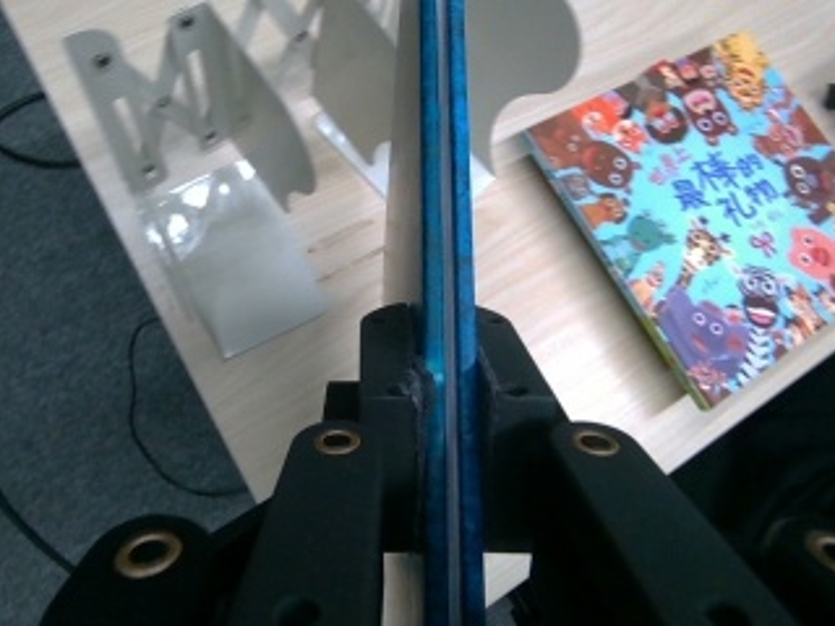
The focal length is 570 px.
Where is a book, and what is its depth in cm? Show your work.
Position in the image: (744, 238)
Endpoints: (638, 77), (810, 338)
Apparent size = √((810 − 638)² + (338 − 77)²) = 313 px
Physical size ≈ 25.8 cm
Depth = focal length × physical size ÷ apparent size = 570 × 25.8 ÷ 313 = 47.0 cm
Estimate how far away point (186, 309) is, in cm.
40.6
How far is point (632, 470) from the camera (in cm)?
6.7
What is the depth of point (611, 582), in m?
0.055
